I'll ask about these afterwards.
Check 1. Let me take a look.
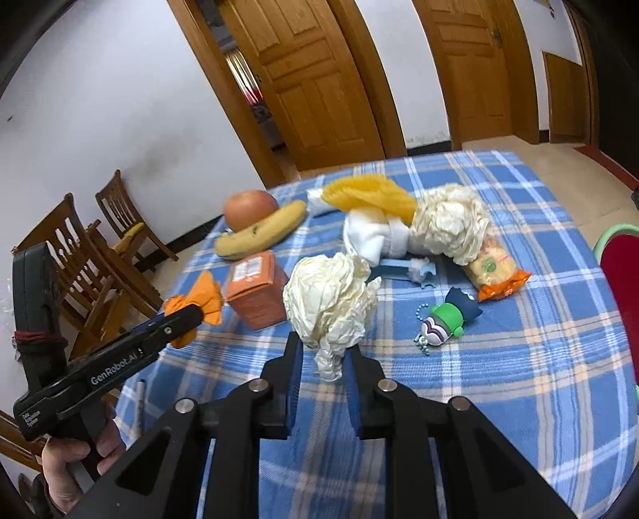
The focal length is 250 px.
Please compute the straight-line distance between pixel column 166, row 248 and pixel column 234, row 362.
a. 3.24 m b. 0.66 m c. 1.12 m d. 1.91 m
d
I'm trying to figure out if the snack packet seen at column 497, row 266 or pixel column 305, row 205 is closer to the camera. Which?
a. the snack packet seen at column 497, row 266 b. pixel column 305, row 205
a
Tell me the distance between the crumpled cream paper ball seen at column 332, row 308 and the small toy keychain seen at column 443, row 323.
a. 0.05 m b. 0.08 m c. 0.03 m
b
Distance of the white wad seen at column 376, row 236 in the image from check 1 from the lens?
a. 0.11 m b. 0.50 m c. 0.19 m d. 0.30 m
c
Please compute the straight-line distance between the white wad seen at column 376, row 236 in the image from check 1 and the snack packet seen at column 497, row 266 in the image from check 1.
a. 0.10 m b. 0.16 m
a
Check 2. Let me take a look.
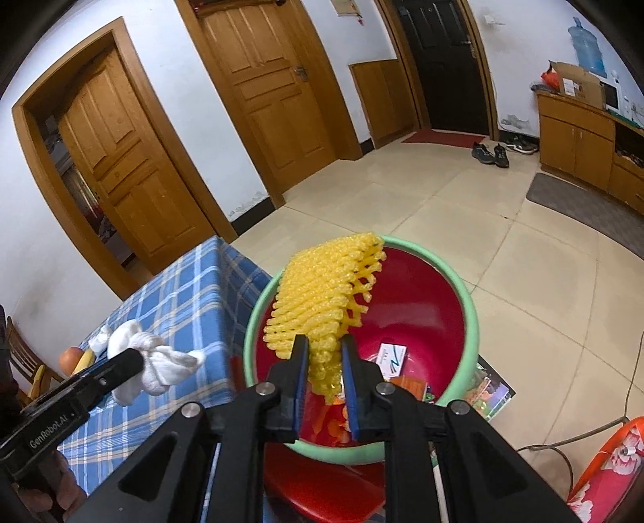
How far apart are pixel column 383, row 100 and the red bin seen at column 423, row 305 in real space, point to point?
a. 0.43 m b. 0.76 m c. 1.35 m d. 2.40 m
d
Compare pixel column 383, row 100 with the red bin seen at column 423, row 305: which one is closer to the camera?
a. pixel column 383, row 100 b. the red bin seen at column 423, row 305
b
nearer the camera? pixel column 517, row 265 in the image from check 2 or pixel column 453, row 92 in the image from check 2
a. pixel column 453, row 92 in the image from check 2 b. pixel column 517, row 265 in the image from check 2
b
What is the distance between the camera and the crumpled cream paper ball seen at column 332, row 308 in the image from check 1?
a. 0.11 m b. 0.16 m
a
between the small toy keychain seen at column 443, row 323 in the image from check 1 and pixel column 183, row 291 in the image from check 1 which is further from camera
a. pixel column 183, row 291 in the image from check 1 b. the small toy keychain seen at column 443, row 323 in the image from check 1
a
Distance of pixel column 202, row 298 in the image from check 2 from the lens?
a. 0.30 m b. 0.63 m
a
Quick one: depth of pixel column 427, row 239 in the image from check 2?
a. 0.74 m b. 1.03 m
b
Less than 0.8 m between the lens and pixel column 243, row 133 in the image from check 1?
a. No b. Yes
a
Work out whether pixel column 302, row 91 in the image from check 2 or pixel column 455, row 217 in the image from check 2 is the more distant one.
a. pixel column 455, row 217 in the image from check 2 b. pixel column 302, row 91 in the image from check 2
b
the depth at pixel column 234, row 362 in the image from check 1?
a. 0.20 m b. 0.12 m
a
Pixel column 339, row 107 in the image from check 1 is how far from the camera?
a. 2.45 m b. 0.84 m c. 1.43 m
c
